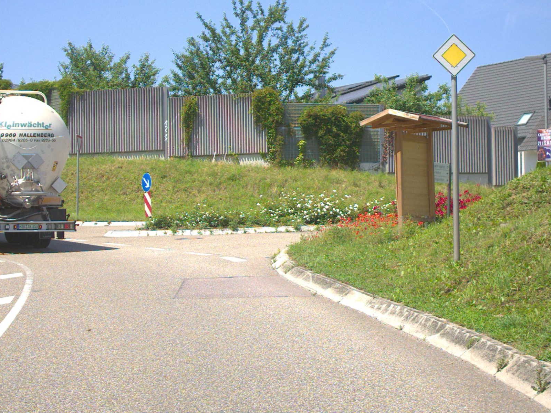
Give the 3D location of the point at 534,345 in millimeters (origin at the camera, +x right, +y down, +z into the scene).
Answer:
(2088, 1113, 9559)

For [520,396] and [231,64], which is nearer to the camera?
[520,396]

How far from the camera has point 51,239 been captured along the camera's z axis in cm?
2984

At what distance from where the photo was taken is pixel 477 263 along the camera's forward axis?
15.4 meters

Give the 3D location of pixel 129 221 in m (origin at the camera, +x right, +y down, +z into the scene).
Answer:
(-5.28, 0.55, 42.56)

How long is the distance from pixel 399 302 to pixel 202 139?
4002cm

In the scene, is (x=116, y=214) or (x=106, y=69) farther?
(x=106, y=69)

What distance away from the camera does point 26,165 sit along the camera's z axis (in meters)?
27.1

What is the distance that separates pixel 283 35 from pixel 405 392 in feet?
168

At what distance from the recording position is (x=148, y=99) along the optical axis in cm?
5402

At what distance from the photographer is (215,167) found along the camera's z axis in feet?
169

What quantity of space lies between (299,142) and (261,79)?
22.8 ft

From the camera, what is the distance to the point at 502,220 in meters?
18.5

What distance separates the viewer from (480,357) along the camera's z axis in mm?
9790

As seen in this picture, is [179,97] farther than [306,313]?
Yes

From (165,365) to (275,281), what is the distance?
8.31 metres

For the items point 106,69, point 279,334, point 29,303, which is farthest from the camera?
point 106,69

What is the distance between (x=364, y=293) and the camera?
14.7 metres

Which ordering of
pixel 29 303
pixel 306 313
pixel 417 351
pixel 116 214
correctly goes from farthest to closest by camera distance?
pixel 116 214, pixel 29 303, pixel 306 313, pixel 417 351

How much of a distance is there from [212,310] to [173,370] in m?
4.51

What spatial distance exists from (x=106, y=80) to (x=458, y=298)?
49332mm

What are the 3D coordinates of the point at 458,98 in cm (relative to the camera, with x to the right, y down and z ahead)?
(997, -585, 6431)

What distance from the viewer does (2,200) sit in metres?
27.6
